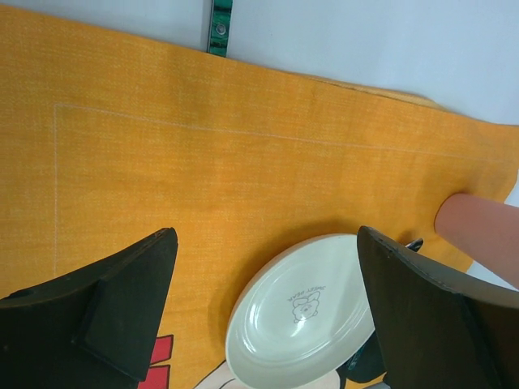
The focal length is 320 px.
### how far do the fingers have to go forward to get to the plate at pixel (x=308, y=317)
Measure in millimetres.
42

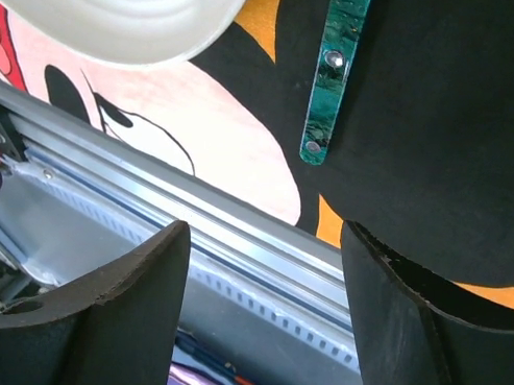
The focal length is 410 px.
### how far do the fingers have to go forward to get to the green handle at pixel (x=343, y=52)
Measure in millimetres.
36

